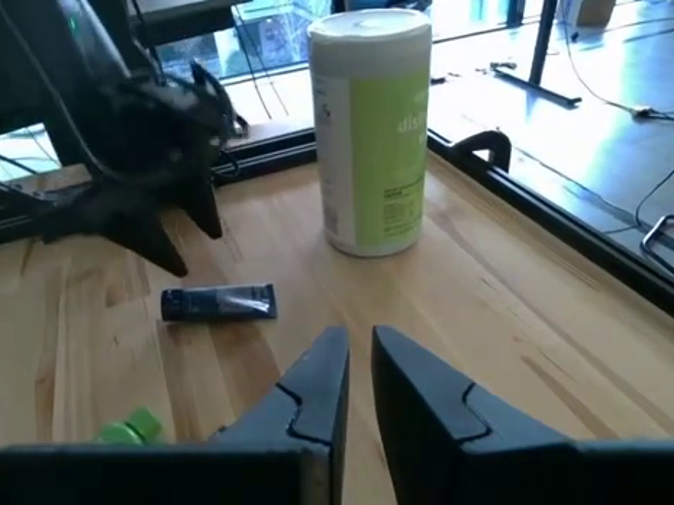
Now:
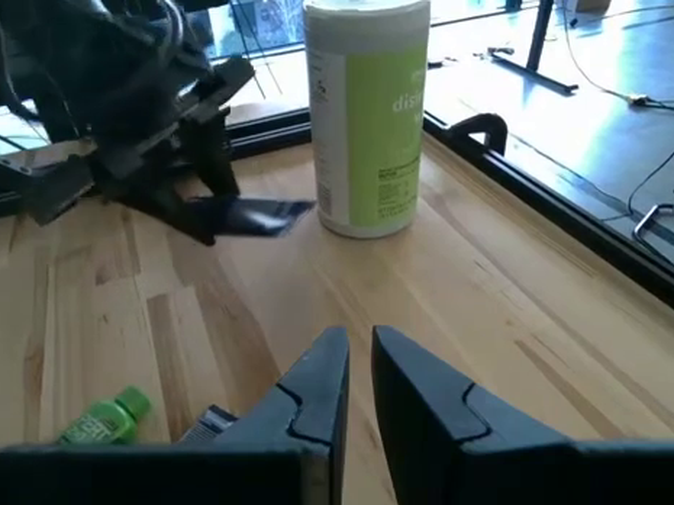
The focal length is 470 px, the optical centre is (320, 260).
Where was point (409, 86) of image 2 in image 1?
[413, 108]
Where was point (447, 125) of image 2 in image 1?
[451, 143]
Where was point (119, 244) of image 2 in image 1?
[128, 266]
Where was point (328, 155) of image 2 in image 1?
[333, 177]
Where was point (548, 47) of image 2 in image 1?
[550, 61]
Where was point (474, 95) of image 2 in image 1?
[478, 109]
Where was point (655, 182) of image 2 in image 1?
[662, 193]
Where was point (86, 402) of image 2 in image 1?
[97, 425]
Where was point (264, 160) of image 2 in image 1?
[271, 180]
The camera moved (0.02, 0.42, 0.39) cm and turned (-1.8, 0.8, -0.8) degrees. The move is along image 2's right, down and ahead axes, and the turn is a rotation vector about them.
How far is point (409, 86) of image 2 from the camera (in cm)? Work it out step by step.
Match in image 1: (413, 108)
Lens distortion: small
Corrected for the turn = (413, 108) rotated by (1.8, -0.8, 0.8) degrees = (409, 93)
Disparity in y = 93 - 86 = 7 px, too small to triangulate
Depth ≈ 38.8 cm
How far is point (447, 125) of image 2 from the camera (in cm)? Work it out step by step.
Match in image 1: (451, 143)
Lens distortion: small
Corrected for the turn = (451, 143) rotated by (1.8, -0.8, 0.8) degrees = (447, 129)
Disparity in y = 129 - 125 = 4 px, too small to triangulate
Depth ≈ 61.7 cm
